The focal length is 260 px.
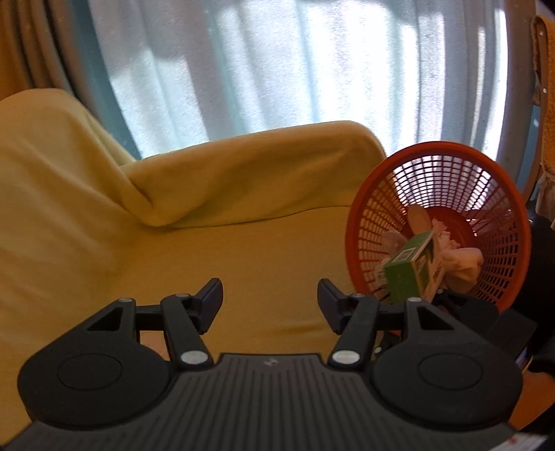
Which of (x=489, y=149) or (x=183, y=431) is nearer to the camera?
(x=183, y=431)

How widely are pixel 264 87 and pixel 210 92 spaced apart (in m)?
0.155

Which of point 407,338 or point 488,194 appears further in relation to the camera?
point 488,194

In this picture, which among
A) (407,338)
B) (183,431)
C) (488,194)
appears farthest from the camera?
(488,194)

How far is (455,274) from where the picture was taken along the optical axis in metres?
0.272

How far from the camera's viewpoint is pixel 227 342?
0.325m

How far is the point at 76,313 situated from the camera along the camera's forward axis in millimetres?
314

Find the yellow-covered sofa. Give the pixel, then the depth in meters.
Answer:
[208,249], 0.484 meters

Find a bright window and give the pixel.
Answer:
(295, 62)

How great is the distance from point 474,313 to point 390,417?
0.214 meters

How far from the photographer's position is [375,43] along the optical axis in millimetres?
482

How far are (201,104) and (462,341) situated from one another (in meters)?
0.571

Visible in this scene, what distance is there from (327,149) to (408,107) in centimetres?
32.5

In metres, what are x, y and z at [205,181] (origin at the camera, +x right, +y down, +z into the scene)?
(-0.130, -0.075, 0.494)

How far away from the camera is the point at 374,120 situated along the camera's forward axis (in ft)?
2.017

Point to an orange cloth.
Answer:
[551, 127]

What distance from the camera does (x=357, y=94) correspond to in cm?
57.8

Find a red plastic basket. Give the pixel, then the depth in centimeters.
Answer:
(493,180), 20.4 centimeters

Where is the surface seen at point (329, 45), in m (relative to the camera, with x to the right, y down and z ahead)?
(0.134, -0.411, 0.505)

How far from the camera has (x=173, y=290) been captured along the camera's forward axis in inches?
16.29

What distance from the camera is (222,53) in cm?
49.4
